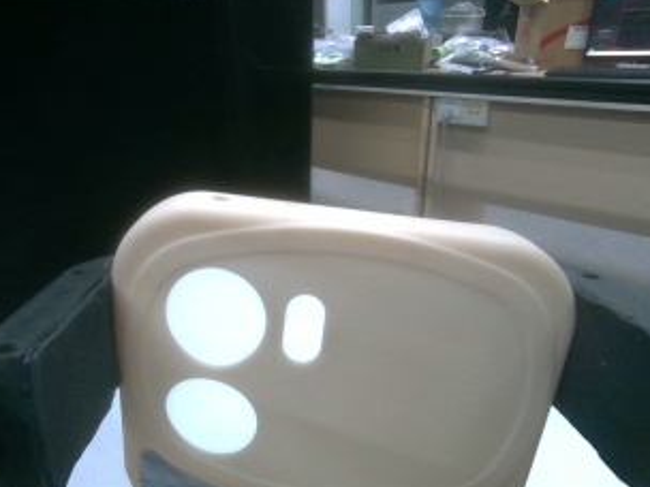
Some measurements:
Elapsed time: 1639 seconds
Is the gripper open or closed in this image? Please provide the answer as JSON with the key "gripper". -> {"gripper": "open"}
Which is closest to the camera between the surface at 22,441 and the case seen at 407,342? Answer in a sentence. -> Comparing how far the surface at 22,441 and the case seen at 407,342 are from the camera, the nearer is the surface at 22,441.
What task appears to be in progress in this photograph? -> Handling a phone case
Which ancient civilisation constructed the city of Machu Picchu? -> The Inca civilisation
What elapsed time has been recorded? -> 1639 seconds
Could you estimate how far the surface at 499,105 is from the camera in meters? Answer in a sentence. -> The camera sees the surface at 499,105 at a depth of 1.54 m.
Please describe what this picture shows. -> A beige phone case with two round openings and one elongated opening stands upright between dark gripper-like parts, with a cluttered workbench in the background.
